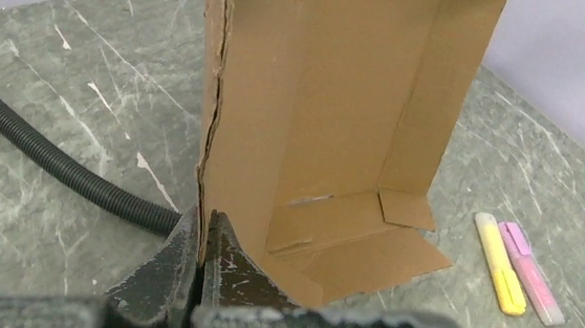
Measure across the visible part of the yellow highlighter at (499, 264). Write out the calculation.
Real size ~ 11.8 cm
Endpoints: (482, 212), (516, 315)
Apparent size = sqrt((516 - 482)**2 + (315 - 212)**2) = 108 px
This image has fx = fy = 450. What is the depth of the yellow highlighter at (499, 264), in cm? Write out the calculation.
Distance = focal length * real size / apparent size = 450 * 11.8 / 108 = 49.2 cm
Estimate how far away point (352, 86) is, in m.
0.422
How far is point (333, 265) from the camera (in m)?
0.423
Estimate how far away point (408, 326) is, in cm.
3.3
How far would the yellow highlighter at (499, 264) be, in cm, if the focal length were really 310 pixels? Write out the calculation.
Distance = focal length * real size / apparent size = 310 * 11.8 / 108 = 33.9 cm
